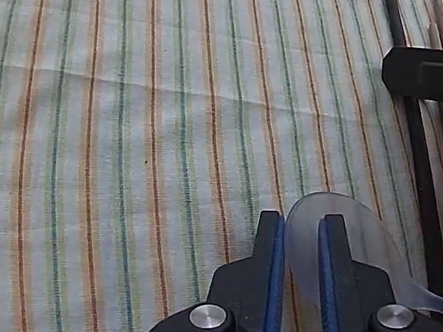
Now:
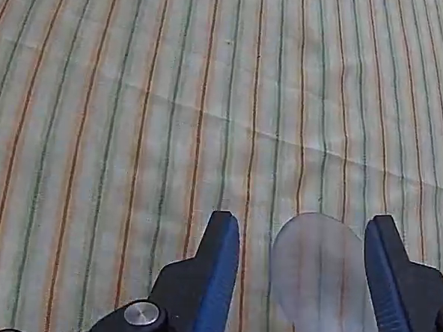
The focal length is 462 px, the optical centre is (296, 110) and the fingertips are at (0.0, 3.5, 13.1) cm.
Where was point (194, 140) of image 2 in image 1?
out of view
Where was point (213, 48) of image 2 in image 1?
out of view
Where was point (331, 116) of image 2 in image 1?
[77, 30]
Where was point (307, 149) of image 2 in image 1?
[38, 71]
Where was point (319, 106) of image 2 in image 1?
[61, 21]
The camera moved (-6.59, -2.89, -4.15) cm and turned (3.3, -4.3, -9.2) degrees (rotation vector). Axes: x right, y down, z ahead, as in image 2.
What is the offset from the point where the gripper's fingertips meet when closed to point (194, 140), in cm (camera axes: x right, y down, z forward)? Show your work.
In image 1: out of view, so can't triangulate
Depth: about 14.5 cm
Right of the camera = (x - centre x) * depth / focal length = (194 - 296) * 14.5 / 462 = -3.2 cm
Down from the camera = (y - centre y) * depth / focal length = (140 - 110) * 14.5 / 462 = 0.9 cm
From the fingertips = (right, down, depth) - fingertips = (-3.2, 0.9, 14.5) - (0.0, 3.5, 13.1) = (-3.2, -2.6, 1.4) cm
If I closed now, would that point be between the fingertips? no
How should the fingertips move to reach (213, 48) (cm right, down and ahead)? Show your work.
In image 1: out of view, so can't triangulate
Depth: about 16.2 cm
Right of the camera = (x - centre x) * depth / focal length = (213 - 296) * 16.2 / 462 = -2.9 cm
Down from the camera = (y - centre y) * depth / focal length = (48 - 110) * 16.2 / 462 = -2.2 cm
From the fingertips = (right, down, depth) - fingertips = (-2.9, -2.2, 16.2) - (0.0, 3.5, 13.1) = (-2.9, -5.7, 3.1) cm
If I closed now, would that point be between the fingertips? no
